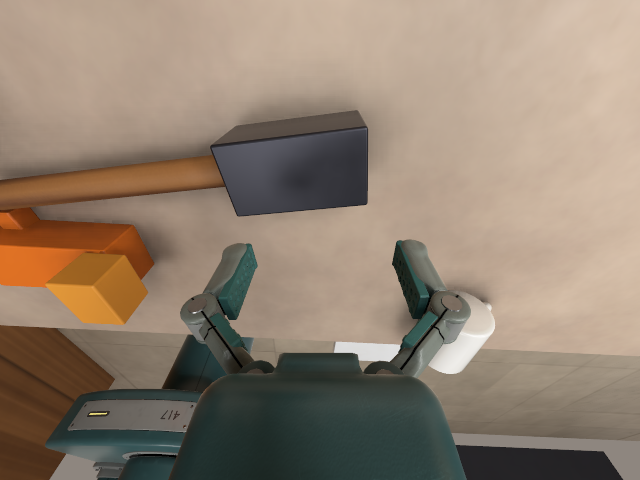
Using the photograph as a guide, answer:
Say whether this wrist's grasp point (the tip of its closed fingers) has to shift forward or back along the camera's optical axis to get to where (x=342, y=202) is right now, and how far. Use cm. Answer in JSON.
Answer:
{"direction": "forward", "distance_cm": 5.0}

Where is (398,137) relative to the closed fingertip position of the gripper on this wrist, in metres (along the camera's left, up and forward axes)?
(-0.063, 0.091, 0.074)

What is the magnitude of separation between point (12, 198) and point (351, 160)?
0.280m

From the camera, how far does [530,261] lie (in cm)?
27.4

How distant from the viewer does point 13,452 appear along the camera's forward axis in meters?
1.538

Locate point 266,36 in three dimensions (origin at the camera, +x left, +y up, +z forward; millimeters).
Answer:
(36, 136, 157)

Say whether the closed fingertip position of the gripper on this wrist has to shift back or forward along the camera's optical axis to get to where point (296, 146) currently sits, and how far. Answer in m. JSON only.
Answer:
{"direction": "forward", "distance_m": 0.027}

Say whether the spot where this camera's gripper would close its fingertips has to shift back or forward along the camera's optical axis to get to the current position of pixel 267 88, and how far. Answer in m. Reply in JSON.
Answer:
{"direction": "forward", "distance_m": 0.055}

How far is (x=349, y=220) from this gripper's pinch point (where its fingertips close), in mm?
131

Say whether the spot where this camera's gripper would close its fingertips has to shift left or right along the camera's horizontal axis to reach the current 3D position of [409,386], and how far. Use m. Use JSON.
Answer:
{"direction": "right", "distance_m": 0.018}

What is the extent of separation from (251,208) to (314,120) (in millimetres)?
78

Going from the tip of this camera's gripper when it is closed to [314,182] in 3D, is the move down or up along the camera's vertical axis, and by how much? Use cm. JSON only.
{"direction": "up", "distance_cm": 4.6}

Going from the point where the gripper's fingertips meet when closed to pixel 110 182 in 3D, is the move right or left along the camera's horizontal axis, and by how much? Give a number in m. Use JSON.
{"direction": "left", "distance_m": 0.166}

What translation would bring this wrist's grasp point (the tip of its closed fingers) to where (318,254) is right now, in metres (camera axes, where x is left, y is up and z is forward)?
(0.004, -0.011, 0.156)

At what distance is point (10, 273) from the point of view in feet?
0.792

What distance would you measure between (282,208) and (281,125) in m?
0.059

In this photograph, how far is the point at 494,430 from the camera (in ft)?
10.011

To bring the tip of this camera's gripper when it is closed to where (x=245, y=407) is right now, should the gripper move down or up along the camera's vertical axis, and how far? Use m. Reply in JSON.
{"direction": "down", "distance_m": 0.030}

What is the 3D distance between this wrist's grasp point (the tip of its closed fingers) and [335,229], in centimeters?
13.5

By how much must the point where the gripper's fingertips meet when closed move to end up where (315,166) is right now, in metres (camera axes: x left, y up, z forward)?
(0.005, 0.054, 0.034)
